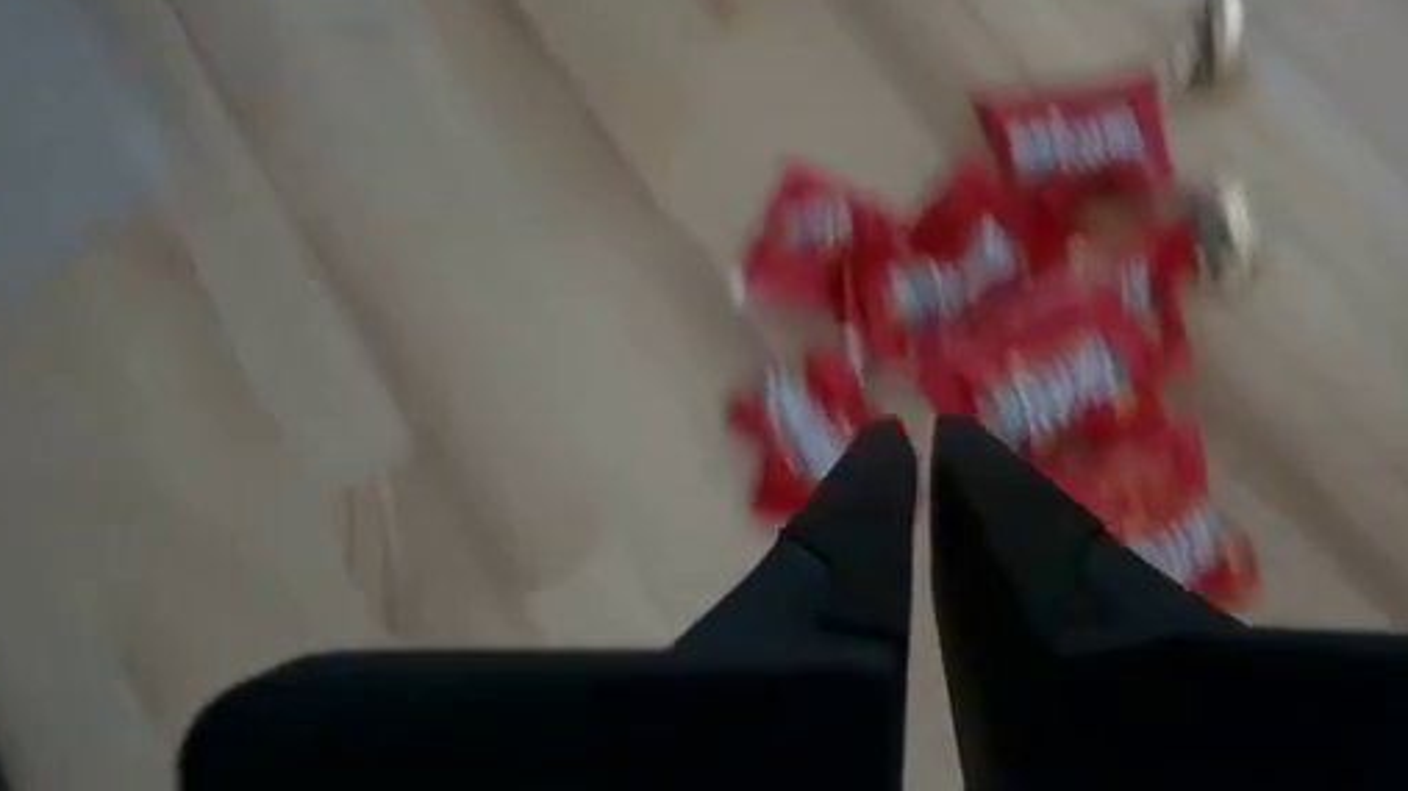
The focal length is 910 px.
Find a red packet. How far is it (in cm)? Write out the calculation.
Pixel: (798, 414)
Edge pixels: (757, 452), (867, 406)
Size in pixels = sqrt((867 - 757)^2 + (452 - 406)^2) = 119 px
Actual size: about 4.7 cm
Distance from the camera = focal length * actual size / size in pixels = 910 * 4.7 / 119 = 35.9 cm
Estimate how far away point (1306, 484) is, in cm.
33.8
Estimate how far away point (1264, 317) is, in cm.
35.7
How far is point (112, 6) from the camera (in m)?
0.442
